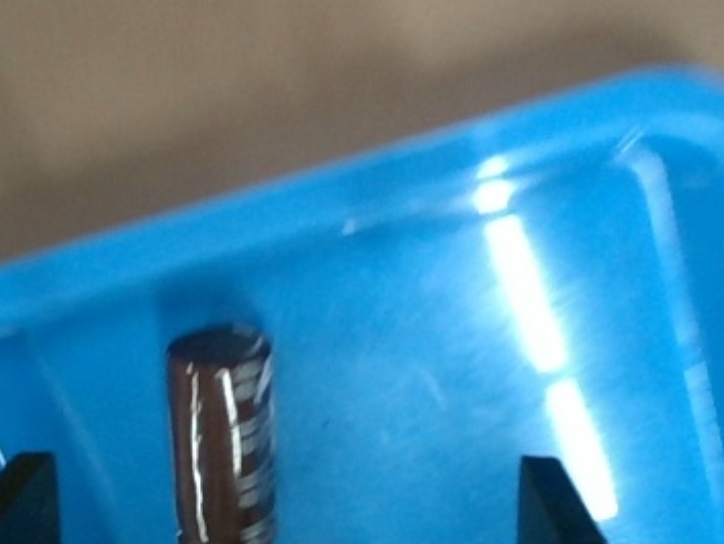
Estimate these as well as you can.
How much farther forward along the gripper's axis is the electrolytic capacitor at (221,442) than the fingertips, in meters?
0.048 m

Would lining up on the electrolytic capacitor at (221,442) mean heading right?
no

